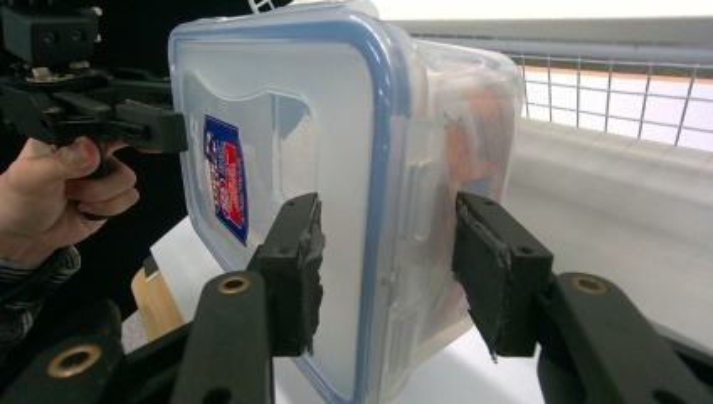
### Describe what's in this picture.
A clear plastic container with a blue-edged lid sits on its side between black gripper jaws, with a hand holding another black gripper device on the left and a wire mesh behind.

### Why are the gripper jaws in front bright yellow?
They aren't yellow, the gripper jaws are black.

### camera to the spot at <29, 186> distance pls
Looks like 23.7cm.

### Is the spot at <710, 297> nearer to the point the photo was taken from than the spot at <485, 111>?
no

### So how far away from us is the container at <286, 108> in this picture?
Close to 12.8cm.

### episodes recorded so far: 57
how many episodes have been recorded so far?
57 episodes have been recorded so far.

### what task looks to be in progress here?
Gripping or handling a plastic container

